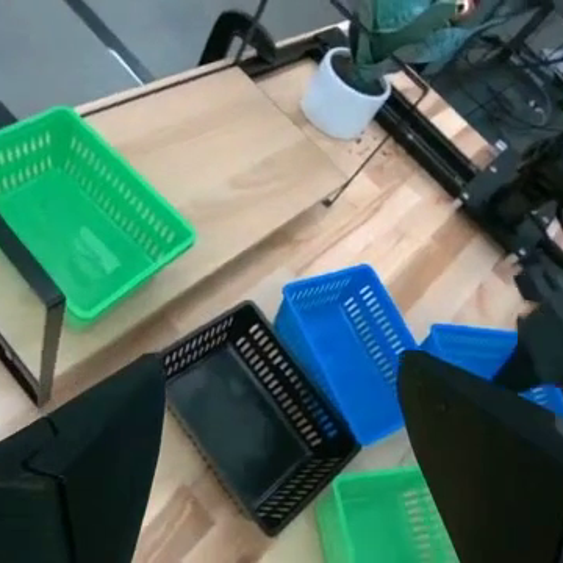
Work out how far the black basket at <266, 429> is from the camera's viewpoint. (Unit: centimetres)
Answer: 45.1 centimetres
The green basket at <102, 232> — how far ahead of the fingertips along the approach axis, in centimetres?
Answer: 30.7 centimetres
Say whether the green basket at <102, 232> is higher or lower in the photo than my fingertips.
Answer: higher
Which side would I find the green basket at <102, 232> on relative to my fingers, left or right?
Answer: left
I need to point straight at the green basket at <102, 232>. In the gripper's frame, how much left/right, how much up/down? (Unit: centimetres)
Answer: left by 11.9 centimetres, down by 4.4 centimetres
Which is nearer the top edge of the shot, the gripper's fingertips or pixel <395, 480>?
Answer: the gripper's fingertips
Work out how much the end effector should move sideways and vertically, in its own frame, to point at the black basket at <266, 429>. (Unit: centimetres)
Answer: right by 1.7 centimetres, down by 21.8 centimetres
